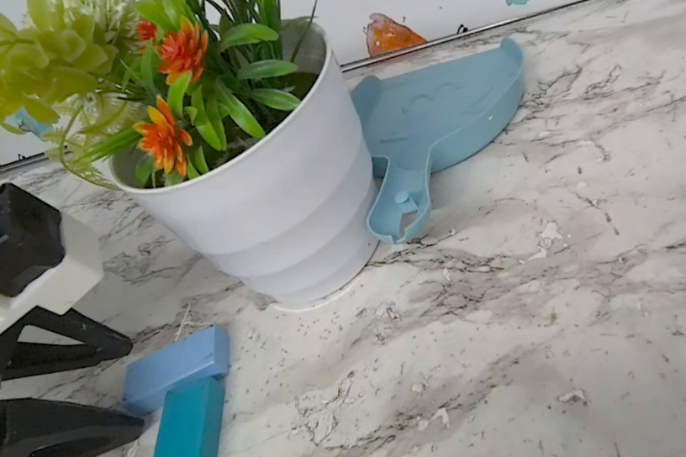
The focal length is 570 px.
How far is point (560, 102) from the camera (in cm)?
38.4
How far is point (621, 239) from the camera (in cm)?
29.8
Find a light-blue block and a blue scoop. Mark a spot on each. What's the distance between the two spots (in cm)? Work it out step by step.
Light-blue block: at (199, 358), depth ≈ 32.5 cm
Blue scoop: at (435, 112), depth ≈ 42.0 cm
Gap in the image plane ≈ 20.3 cm
Depth gap = 42.0 - 32.5 = 9.5 cm
Straight-line distance = sqrt(gap in the image plane^2 + depth gap^2) = sqrt(20.3^2 + 9.5^2) = 22.4 cm
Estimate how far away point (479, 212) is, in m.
0.34
